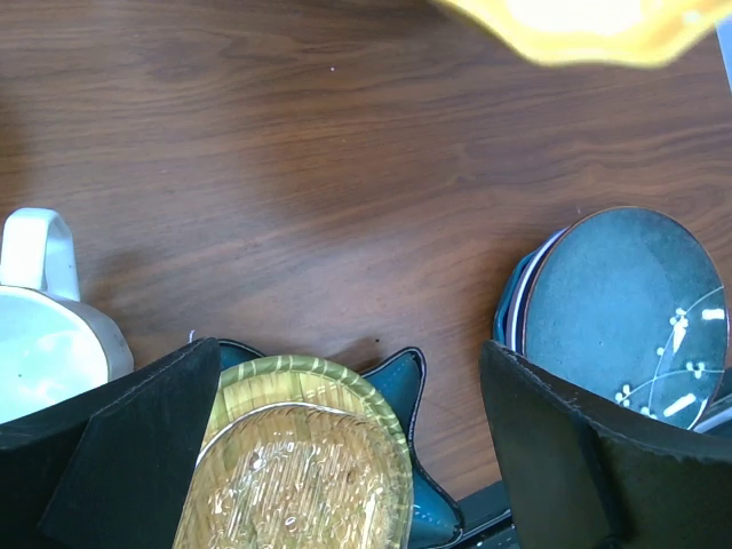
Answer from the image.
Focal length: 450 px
Hey, quick one: is the dark teal plate near (626, 315) or the white mug near (62, 349) farther from the gripper's fingertips? Answer: dark teal plate
Against the white mug near (62, 349), is the teal star-shaped plate near (397, 378) positioned right or left in this shot? Answer: right
Would the gripper's fingertips pass the teal star-shaped plate near (397, 378) on a forward move of 4 inches? True or false? Answer: true
